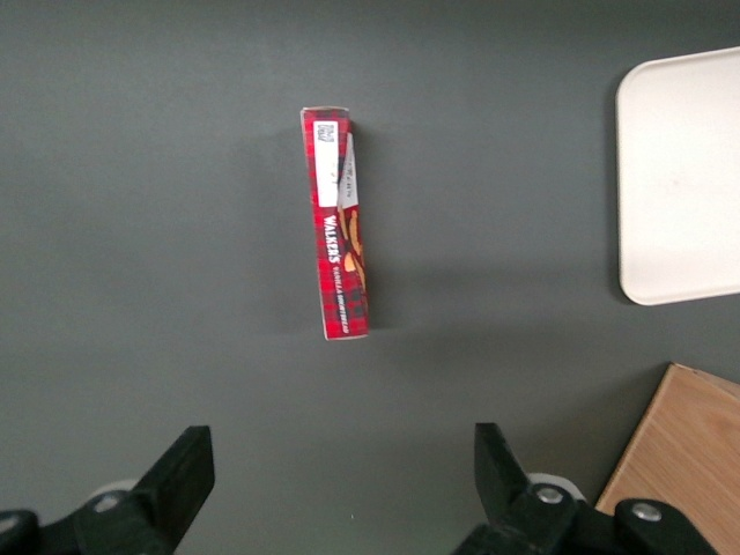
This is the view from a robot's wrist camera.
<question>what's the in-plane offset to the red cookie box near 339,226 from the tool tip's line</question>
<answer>Left by 2 cm, up by 6 cm.</answer>
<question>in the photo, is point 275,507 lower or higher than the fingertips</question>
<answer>Lower.</answer>
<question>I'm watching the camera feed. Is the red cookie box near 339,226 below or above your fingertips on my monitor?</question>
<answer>Above.</answer>
